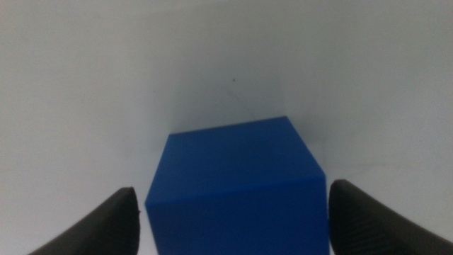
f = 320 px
- What left/right and up/down correction puts the blue cube at [237, 185] dead ahead of the jaws in m?
- 0.002 meters left and 0.022 meters up
